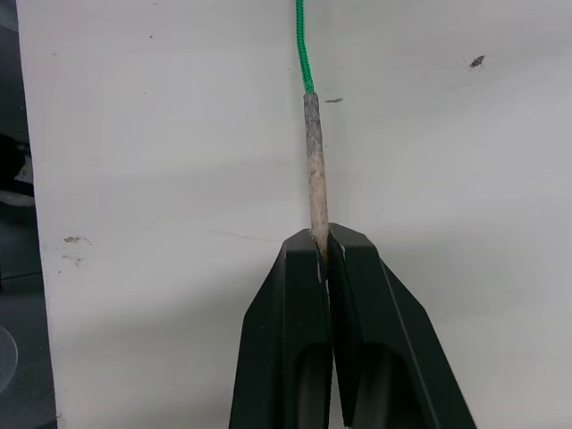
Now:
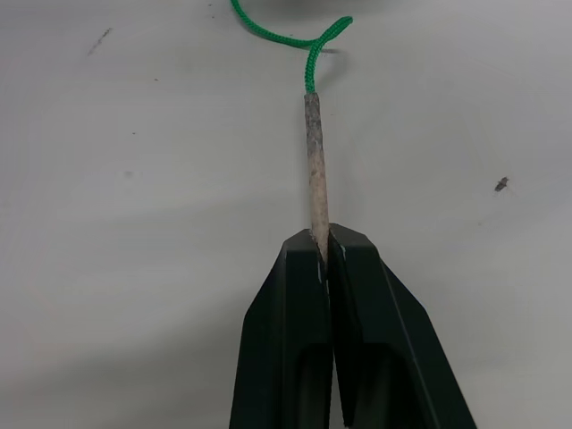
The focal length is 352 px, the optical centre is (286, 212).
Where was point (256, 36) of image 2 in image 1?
out of view
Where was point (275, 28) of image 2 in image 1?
out of view
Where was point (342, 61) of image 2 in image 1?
out of view
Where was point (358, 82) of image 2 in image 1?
out of view
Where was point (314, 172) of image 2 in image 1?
moved
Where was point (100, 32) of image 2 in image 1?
out of view
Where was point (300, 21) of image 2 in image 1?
out of view
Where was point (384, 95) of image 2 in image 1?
out of view
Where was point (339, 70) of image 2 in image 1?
out of view
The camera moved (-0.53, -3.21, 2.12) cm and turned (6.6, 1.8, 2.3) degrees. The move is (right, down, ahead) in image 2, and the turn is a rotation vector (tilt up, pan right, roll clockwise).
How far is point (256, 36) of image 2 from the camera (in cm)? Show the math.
In image 1: out of view, so can't triangulate
Depth ≈ 14.6 cm
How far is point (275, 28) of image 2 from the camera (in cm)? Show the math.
In image 1: out of view, so can't triangulate
Depth ≈ 14.4 cm
